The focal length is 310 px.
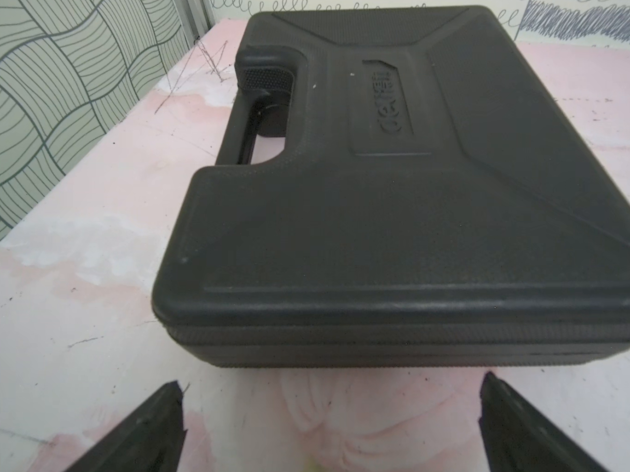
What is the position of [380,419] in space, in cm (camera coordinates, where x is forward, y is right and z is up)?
(13.7, 2.9, -7.5)

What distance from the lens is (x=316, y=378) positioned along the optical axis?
0.149m

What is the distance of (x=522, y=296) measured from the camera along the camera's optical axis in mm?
97

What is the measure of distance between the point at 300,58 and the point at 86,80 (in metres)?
0.235

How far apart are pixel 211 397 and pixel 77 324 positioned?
8.8 cm

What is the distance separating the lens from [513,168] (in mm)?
125

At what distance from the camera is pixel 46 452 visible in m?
0.143

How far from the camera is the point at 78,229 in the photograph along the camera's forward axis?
0.213 m

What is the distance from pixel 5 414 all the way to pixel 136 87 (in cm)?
31.6

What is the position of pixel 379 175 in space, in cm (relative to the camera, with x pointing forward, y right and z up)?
(12.8, 2.7, 2.4)

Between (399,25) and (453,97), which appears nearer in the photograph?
(453,97)

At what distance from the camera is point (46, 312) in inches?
7.13

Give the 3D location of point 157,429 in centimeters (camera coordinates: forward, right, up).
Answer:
(8.5, -4.1, -4.7)

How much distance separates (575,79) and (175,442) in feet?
1.251

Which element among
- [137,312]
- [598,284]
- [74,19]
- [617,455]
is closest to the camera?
[598,284]

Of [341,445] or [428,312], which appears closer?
[428,312]

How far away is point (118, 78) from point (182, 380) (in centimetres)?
31.6

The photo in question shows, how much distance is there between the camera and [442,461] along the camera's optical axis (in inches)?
5.00

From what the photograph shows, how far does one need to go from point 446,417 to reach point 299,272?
0.307 ft

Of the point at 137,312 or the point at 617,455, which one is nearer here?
the point at 617,455

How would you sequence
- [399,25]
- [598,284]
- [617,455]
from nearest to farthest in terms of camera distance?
1. [598,284]
2. [617,455]
3. [399,25]

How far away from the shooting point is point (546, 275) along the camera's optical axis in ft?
0.325

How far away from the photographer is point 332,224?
0.381 ft
